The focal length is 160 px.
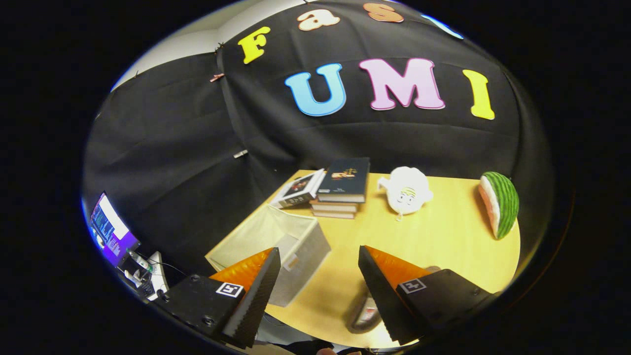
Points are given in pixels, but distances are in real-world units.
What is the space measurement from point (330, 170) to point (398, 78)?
58.8 centimetres

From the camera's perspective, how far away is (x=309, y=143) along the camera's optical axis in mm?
921

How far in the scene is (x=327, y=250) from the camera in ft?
1.42

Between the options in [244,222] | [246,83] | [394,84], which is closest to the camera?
[244,222]

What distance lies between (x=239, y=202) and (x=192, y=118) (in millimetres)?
789

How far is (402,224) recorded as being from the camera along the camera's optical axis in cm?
46.4

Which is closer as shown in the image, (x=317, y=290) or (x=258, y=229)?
(x=317, y=290)

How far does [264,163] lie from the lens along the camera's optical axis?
3.793 ft

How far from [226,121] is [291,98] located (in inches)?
22.05

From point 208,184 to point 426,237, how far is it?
1186mm

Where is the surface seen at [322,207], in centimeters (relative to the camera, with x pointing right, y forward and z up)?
(0.5, 57.1, -9.8)

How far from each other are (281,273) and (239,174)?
3.303ft

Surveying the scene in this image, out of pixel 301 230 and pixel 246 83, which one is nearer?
pixel 301 230

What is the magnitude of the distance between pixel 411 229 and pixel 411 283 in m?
0.45

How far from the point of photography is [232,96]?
0.89m

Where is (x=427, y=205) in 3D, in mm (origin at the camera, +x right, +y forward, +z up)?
(387, 493, -89)

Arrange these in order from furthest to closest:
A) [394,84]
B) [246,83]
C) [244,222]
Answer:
[246,83]
[394,84]
[244,222]

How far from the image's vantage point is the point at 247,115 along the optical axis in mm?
951

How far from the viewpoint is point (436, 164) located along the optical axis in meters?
0.68

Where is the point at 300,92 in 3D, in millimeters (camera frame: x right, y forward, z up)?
(-111, 737, 561)

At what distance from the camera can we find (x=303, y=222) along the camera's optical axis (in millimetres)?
392

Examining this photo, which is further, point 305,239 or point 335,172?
point 335,172

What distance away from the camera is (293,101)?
2.571 feet
